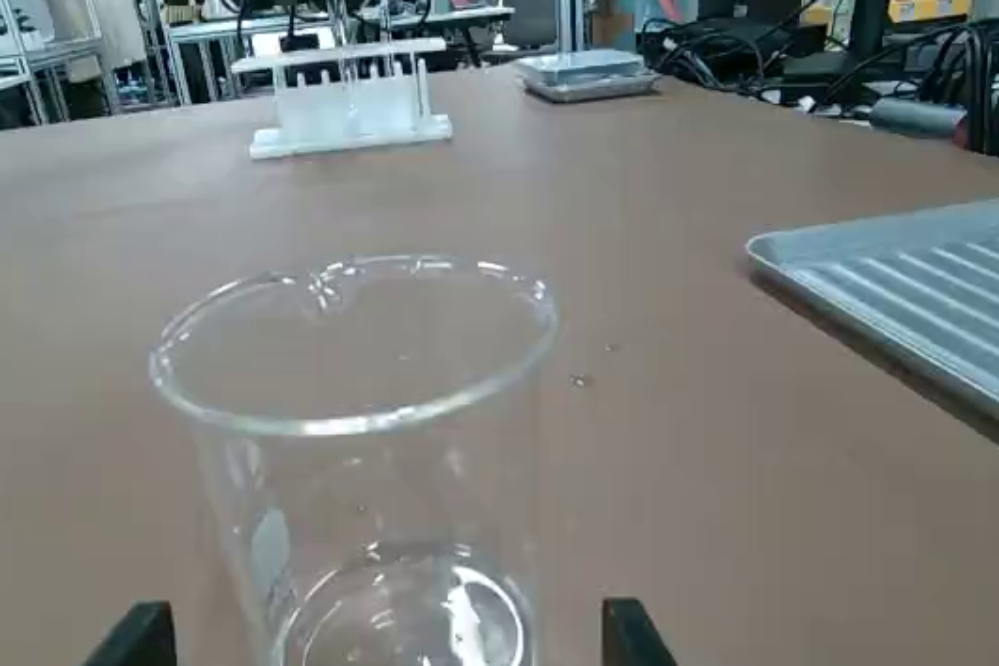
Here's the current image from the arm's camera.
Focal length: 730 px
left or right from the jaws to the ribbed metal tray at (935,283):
right
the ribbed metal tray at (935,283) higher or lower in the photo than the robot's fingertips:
higher
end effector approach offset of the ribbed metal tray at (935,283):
7.9 inches
